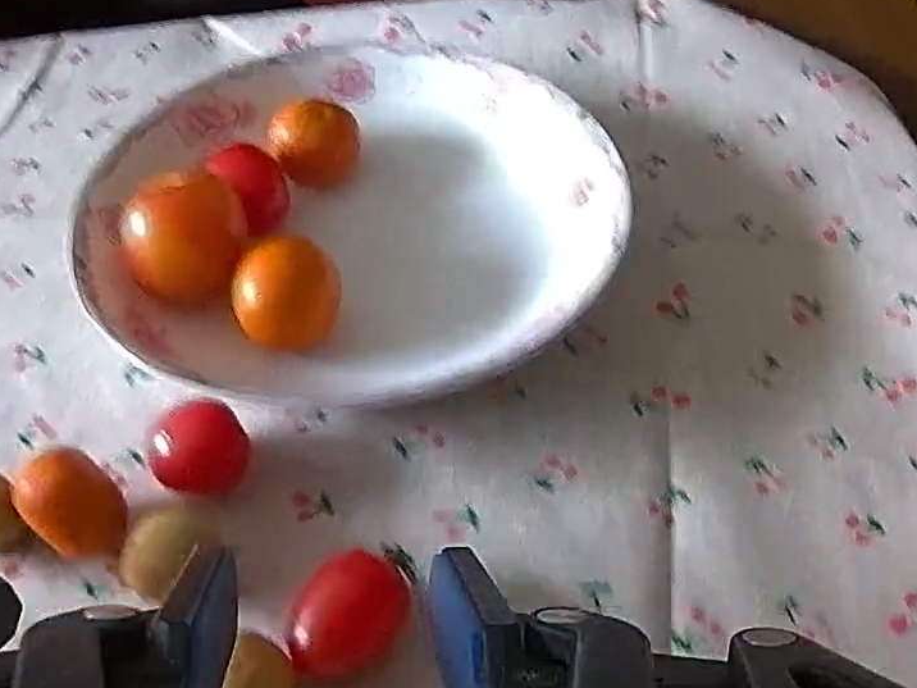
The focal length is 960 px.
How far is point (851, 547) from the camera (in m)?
0.227
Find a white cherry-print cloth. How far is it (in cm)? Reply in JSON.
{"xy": [772, 420], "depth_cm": 25.9}
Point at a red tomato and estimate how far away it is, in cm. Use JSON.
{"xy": [350, 613], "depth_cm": 21.4}
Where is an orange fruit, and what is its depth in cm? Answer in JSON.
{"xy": [68, 504], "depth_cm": 23.8}
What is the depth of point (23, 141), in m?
0.399
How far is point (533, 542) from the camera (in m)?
0.243
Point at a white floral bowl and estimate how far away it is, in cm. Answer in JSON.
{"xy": [491, 177], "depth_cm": 33.1}
